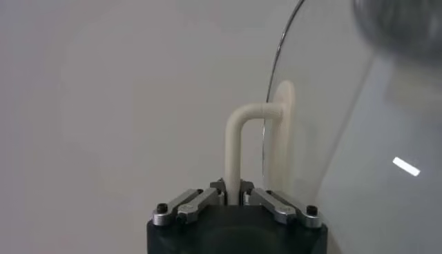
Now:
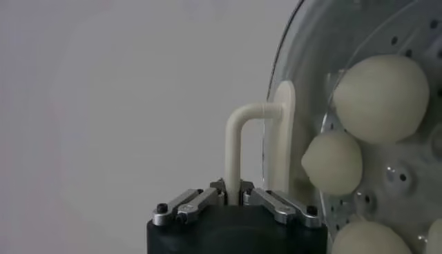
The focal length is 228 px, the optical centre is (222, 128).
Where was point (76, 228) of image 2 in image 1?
[83, 67]
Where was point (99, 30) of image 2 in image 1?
out of view
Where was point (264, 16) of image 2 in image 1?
out of view
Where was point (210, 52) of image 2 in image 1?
out of view
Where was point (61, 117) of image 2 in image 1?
out of view
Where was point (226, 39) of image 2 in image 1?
out of view
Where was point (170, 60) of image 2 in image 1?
out of view
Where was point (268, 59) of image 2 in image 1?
out of view
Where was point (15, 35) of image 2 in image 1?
out of view
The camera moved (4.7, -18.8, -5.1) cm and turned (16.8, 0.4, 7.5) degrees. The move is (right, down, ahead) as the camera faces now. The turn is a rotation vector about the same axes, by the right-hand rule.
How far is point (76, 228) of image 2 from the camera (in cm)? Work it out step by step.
Match in image 1: (83, 67)
Lens distortion: small
With the camera's turn undone = (83, 67) rotated by (-16.8, -0.4, -7.5) degrees = (82, 153)
Disparity in y = 153 - 228 = -75 px
Pixels from centre = 153 - 128 = 25 px
Depth = (focal length * move down - pixels from centre * move ahead) / disparity = (228 * (-18.8) - 25 * (-5.1)) / (-75) = (-4286.4 - (-127.5)) / (-75) = -4158.9 / (-75) = 55.5 cm
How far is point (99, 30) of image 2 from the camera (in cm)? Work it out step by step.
Match in image 1: out of view, so can't triangulate
Estimated depth ≈ 47.7 cm
